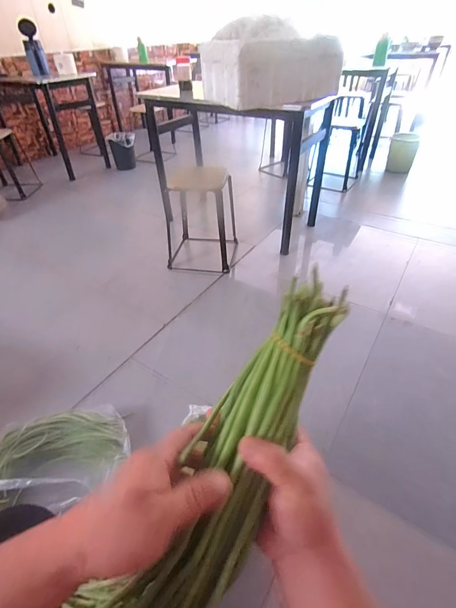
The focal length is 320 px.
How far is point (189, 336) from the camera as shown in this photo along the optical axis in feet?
4.496

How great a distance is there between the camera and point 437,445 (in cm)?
102.0

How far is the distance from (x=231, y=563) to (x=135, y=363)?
3.445 ft

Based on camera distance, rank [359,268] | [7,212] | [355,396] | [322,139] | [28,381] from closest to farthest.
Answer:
[355,396] < [28,381] < [322,139] < [359,268] < [7,212]

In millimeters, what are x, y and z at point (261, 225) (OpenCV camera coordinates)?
(221, -518, 2130)

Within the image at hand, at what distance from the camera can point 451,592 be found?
746mm

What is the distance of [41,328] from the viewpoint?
1.381m

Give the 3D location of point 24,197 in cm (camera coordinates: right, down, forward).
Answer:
(-147.7, -77.6, 233.3)

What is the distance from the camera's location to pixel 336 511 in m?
0.846

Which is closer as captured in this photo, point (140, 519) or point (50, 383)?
point (140, 519)

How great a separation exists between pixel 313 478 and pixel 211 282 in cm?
133.0

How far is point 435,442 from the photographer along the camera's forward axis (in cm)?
102.5

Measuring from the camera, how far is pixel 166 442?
275 millimetres

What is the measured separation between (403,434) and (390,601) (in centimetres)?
44.9

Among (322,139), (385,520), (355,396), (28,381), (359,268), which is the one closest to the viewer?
(385,520)

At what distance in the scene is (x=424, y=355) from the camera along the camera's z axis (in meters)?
1.204

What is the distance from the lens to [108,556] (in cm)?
21.7

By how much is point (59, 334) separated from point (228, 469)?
131.8cm

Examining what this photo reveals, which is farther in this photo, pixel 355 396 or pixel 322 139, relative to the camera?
pixel 322 139

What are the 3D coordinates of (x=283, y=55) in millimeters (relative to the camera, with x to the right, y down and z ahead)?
(210, -938, 1214)

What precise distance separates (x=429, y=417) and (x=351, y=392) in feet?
0.840

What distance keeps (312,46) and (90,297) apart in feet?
4.528

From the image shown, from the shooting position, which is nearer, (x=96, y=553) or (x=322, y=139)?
(x=96, y=553)
